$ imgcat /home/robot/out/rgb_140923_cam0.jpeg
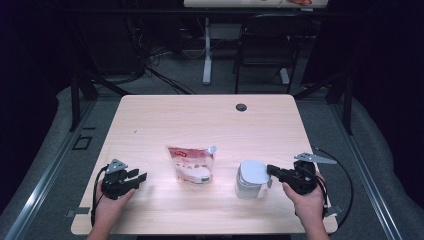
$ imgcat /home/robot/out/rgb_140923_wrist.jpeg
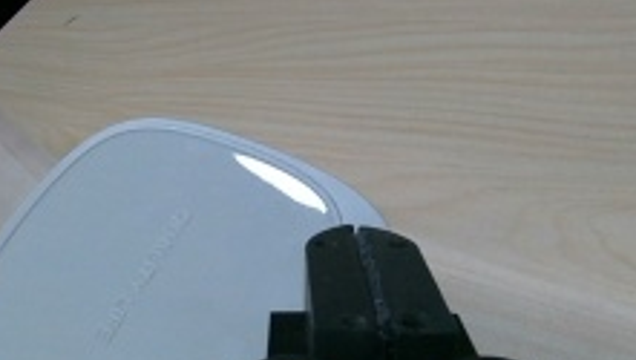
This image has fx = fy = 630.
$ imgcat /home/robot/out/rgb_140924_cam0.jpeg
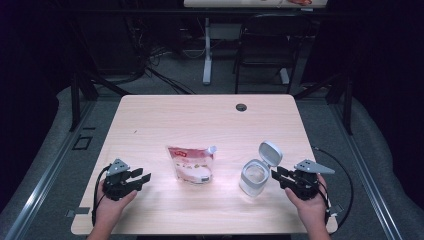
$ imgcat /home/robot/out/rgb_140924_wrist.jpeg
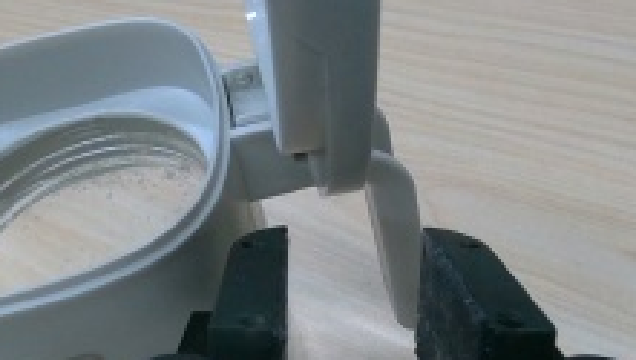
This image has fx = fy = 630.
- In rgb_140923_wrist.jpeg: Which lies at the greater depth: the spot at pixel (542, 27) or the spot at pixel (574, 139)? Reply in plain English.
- The spot at pixel (542, 27) is further.
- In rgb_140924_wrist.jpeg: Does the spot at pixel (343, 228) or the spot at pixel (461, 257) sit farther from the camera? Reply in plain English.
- Probably the spot at pixel (343, 228).
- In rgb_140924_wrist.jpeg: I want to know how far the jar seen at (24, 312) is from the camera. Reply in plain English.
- The jar seen at (24, 312) sits about 0.095 m away.
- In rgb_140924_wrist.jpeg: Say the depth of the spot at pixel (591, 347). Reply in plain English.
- About 0.183 m from the camera.
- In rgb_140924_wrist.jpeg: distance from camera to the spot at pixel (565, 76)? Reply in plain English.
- I'd estimate 0.271 m.
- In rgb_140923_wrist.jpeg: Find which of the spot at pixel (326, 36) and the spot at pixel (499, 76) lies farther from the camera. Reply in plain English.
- The spot at pixel (326, 36) is the more distant one.
